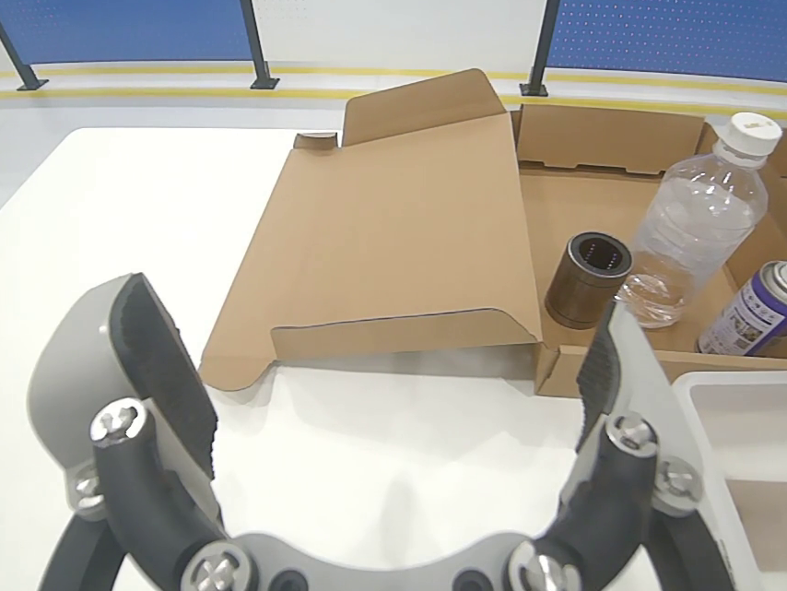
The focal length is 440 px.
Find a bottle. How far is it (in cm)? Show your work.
Location: (710, 201)
Edges: (660, 184), (736, 247)
Apparent span = sqrt((736 - 660)^2 + (247 - 184)^2) = 99 px
Physical span ≈ 6.6 cm
Depth = focal length * physical span / apparent span = 440 * 6.6 / 99 = 29.3 cm
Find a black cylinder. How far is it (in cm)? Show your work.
Location: (595, 262)
Edges: (557, 322), (611, 237)
Apparent span = sqrt((611 - 557)^2 + (322 - 237)^2) = 101 px
Physical span ≈ 8.2 cm
Depth = focal length * physical span / apparent span = 440 * 8.2 / 101 = 35.7 cm
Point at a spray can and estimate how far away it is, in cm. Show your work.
Location: (783, 292)
Edges: (742, 286), (786, 335)
Apparent span = sqrt((786 - 742)^2 + (335 - 286)^2) = 66 px
Physical span ≈ 4.4 cm
Depth = focal length * physical span / apparent span = 440 * 4.4 / 66 = 29.3 cm
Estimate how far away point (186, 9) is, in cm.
226.0
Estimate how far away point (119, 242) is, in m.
0.465
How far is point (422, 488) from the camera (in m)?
0.302
